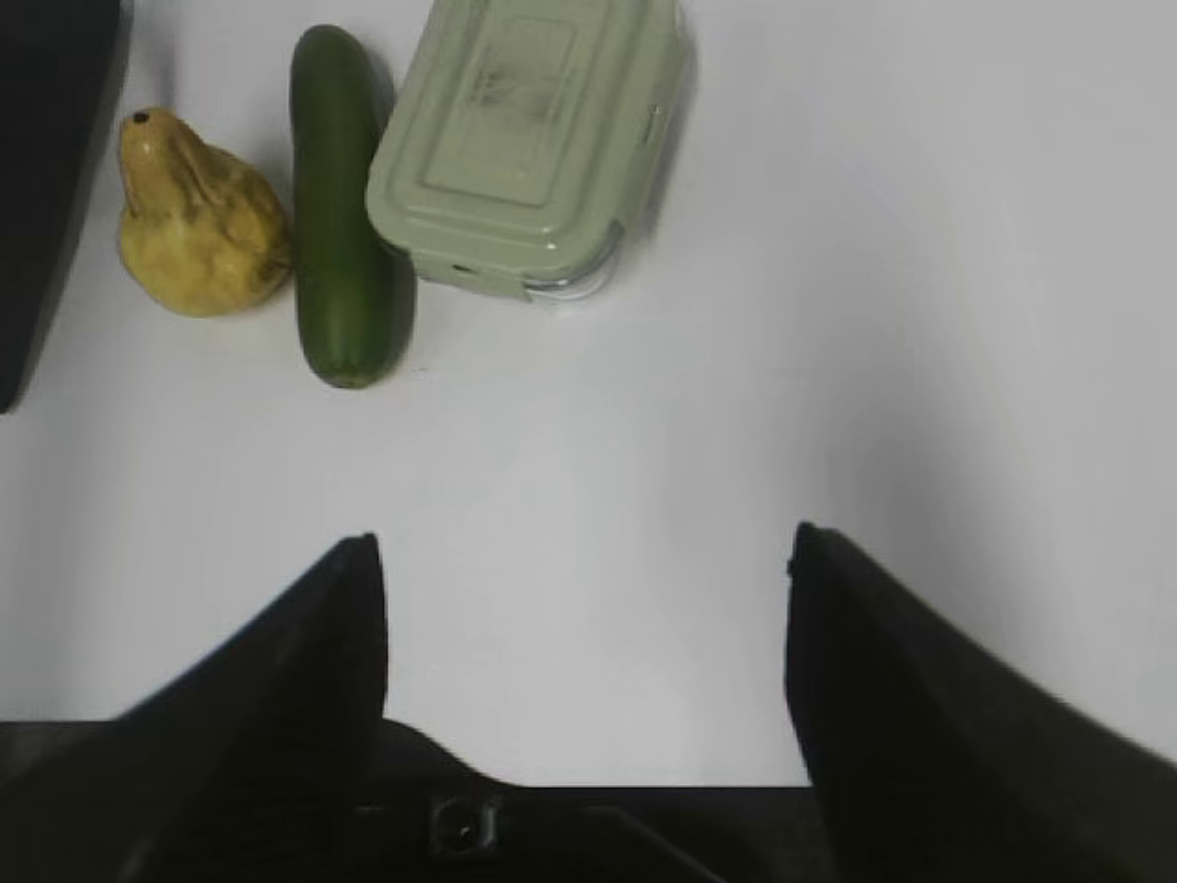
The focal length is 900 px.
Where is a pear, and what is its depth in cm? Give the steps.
Pixel: (203, 229)
Edges: (205, 144), (205, 315)
Span in the image = 315 - 144 = 171 px
Actual span: about 6.8 cm
Distance from the camera = focal length * actual span / span in the image = 900 * 6.8 / 171 = 35.8 cm
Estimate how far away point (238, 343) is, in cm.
40.1
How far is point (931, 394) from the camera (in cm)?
34.2
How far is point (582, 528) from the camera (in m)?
0.35
